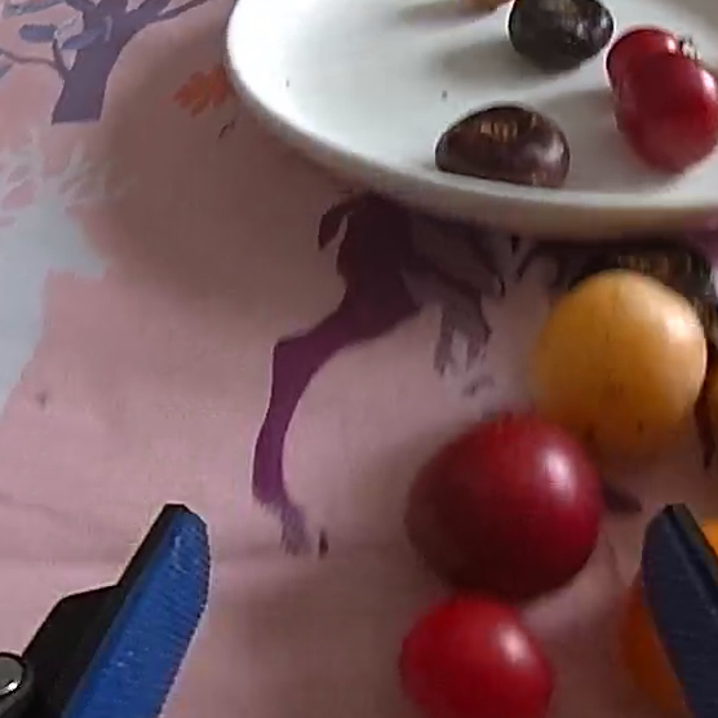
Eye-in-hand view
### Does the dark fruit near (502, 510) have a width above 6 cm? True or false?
false

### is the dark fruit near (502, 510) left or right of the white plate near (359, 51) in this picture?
right

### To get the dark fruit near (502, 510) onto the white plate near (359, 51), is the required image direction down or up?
up

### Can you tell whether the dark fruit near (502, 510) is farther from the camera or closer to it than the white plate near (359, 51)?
closer

